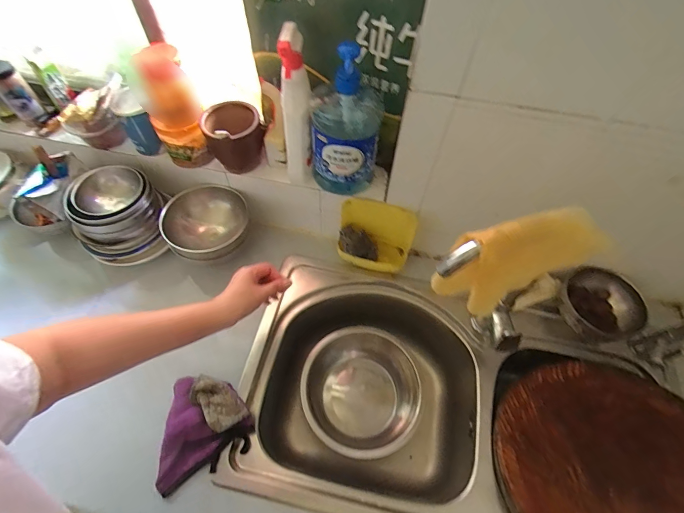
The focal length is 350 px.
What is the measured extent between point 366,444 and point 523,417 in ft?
0.99

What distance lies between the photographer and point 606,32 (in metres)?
0.42

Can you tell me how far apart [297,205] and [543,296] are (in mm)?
546

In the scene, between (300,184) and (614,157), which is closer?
(614,157)

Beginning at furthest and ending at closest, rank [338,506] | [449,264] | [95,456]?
[95,456], [338,506], [449,264]

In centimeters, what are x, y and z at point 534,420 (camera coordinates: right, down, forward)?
(34.5, 29.4, 63.1)

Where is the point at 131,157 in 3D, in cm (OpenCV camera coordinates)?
(-44.9, -21.2, 75.2)

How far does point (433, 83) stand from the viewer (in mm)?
470

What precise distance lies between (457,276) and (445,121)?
0.23 meters

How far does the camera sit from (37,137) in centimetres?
77.4

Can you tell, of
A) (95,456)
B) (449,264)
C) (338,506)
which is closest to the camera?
(449,264)

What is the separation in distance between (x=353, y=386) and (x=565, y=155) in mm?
831

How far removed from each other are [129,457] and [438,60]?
857 millimetres

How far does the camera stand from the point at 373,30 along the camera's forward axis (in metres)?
0.52

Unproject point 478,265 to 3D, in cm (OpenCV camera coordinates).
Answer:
(16.4, 1.1, 42.4)

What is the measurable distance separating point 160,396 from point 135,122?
0.54 m

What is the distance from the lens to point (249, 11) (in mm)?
545

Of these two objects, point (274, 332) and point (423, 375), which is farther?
point (423, 375)

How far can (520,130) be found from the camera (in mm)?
487

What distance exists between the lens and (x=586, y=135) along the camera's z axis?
0.48 metres

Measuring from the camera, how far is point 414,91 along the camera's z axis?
1.587ft

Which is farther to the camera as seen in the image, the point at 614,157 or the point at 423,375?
the point at 423,375

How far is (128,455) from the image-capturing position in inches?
26.70
